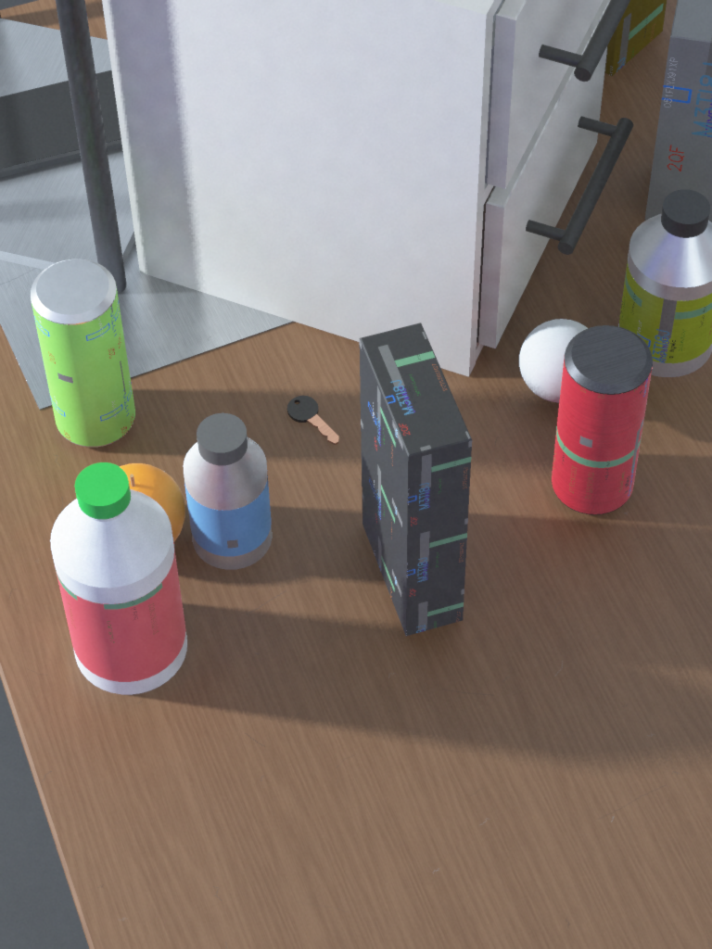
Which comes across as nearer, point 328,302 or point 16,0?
point 328,302

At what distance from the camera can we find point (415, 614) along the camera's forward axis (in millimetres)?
1336

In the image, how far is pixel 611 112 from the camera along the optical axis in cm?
161.9

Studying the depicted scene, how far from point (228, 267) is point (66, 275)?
0.163m

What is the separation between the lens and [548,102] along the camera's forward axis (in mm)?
1381

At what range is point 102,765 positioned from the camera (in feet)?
4.275

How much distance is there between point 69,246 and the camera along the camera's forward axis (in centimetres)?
153.2

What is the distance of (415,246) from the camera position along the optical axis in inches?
54.68

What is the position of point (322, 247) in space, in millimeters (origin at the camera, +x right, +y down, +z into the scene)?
(-22, -148, 1428)

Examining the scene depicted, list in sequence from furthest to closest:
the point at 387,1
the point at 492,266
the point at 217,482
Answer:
the point at 492,266, the point at 217,482, the point at 387,1

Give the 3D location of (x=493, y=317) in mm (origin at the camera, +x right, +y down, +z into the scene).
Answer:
(91, -104, 1443)

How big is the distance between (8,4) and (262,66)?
4.460 feet

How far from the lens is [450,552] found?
1292 mm

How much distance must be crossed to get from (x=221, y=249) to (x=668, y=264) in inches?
11.88

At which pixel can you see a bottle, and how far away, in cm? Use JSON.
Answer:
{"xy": [227, 494], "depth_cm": 132.1}

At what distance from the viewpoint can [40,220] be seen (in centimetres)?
154.7

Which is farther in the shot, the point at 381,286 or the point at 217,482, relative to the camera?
the point at 381,286

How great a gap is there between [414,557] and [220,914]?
0.234 meters
